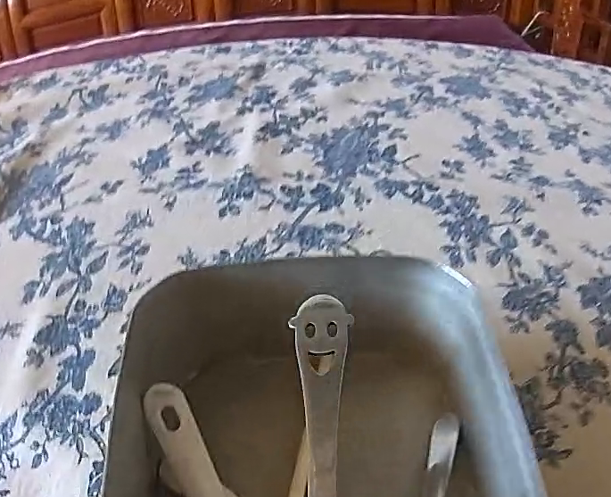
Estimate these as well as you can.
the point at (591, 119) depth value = 47.4cm.
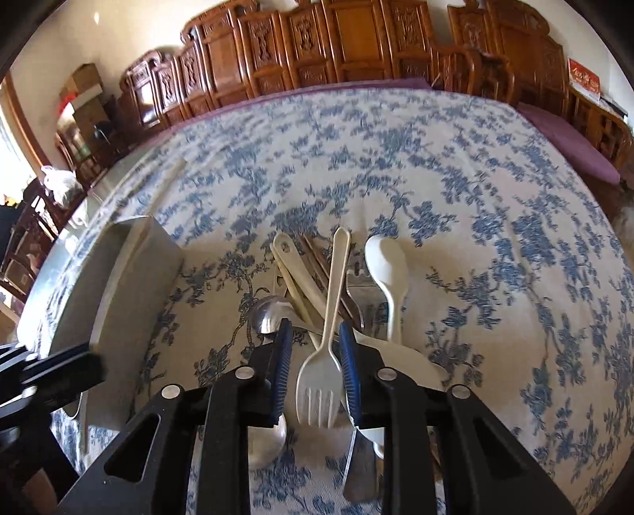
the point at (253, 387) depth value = 7.1cm.
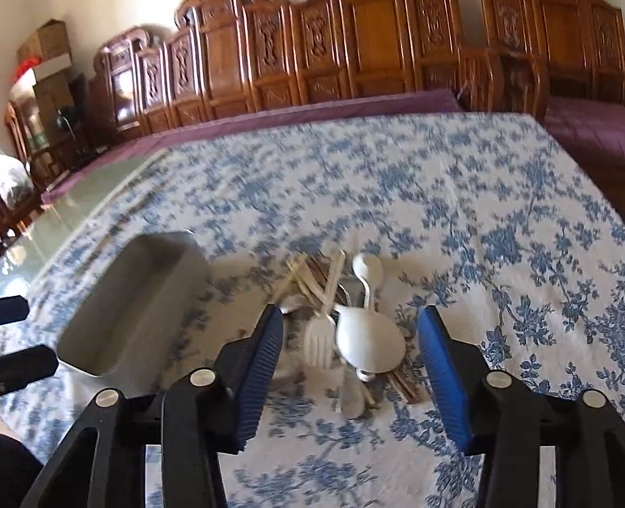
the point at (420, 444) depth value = 20.5cm.
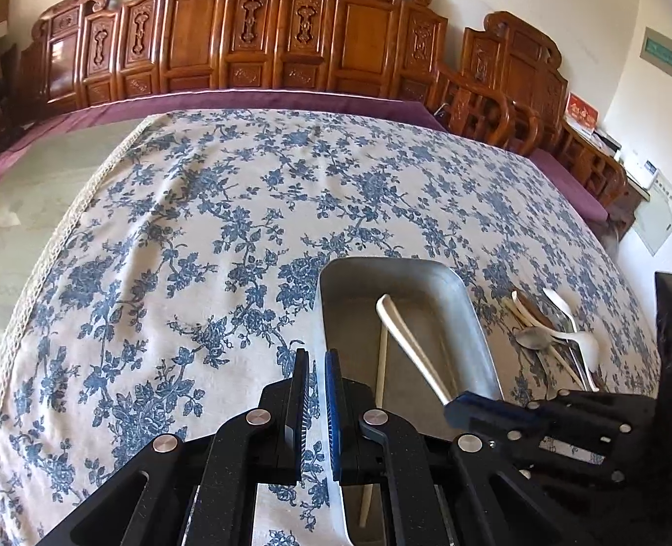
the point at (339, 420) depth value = 7.5cm.
